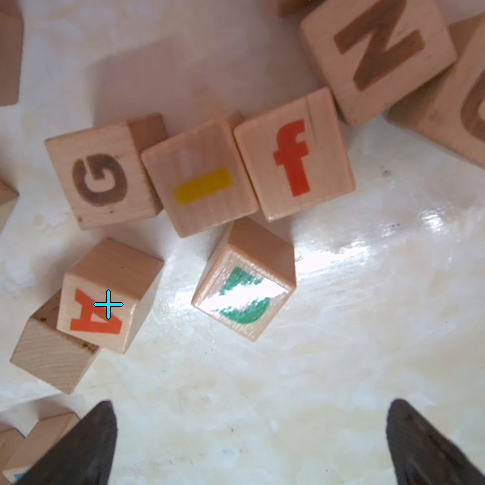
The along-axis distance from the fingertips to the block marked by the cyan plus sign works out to 3.5 cm.
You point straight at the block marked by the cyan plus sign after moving 5.4 cm left and 1.3 cm up.
